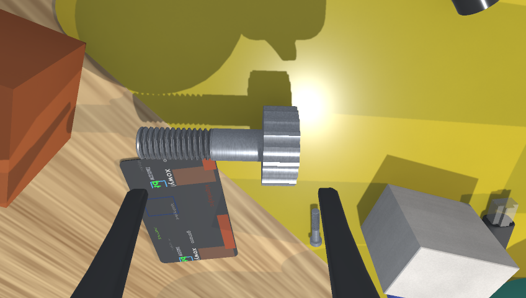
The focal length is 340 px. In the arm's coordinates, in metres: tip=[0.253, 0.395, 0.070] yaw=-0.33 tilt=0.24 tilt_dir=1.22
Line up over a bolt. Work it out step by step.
Bolt: pixel (234, 144)
Spot straight below the gripper: (238, 137)
Gap right in the image ≈ -0.002 m
Gap up in the image ≈ -0.003 m
Image right, in the arm's axes = (cos(yaw), sin(yaw)) = (cos(-0.33), sin(-0.33)) = (0.946, -0.324)
Image up, in the arm's axes = (-sin(yaw), cos(yaw)) = (0.324, 0.946)
Move = gap right × image right + gap up × image up = -0.002 × (0.946, -0.324) + (-0.003) × (0.324, 0.946) = (-0.003, -0.002) m
Target = tip + move = (0.253, 0.395) + (-0.003, -0.002) = (0.250, 0.393) m
Distance to move = √((-0.003)² + (-0.002)²) = 0.004 m
Lined up to begin with (within 0.02 m)? 0.004 < 0.02, so yes
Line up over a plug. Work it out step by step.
Plug: pixel (501, 219)
Spot straight below the gripper: (238, 137)
Gap right in the image ≈ 0.154 m
Gap up in the image ≈ -0.067 m
Image right, in the arm's axes = (cos(yaw), sin(yaw)) = (cos(-0.33), sin(-0.33)) = (0.946, -0.324)
Image up, in the arm's axes = (-sin(yaw), cos(yaw)) = (0.324, 0.946)
Move = gap right × image right + gap up × image up = 0.154 × (0.946, -0.324) + (-0.067) × (0.324, 0.946) = (0.124, -0.113) m
Target = tip + move = (0.253, 0.395) + (0.124, -0.113) = (0.377, 0.282) m
Distance to move = √(0.124² + (-0.113)²) = 0.168 m
Lined up to begin with (within 0.02 m)? 0.168 ≥ 0.02, so no
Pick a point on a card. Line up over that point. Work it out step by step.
Card: pixel (183, 208)
Spot straight below the gripper: (238, 137)
Gap right in the image ≈ -0.037 m
Gap up in the image ≈ -0.064 m
Image right, in the arm's axes = (cos(yaw), sin(yaw)) = (cos(-0.33), sin(-0.33)) = (0.946, -0.324)
Image up, in the arm's axes = (-sin(yaw), cos(yaw)) = (0.324, 0.946)
Move = gap right × image right + gap up × image up = -0.037 × (0.946, -0.324) + (-0.064) × (0.324, 0.946) = (-0.056, -0.049) m
Target = tip + move = (0.253, 0.395) + (-0.056, -0.049) = (0.197, 0.346) m
Distance to move = √((-0.056)² + (-0.049)²) = 0.074 m
Lined up to begin with (within 0.02 m)? 0.074 ≥ 0.02, so no
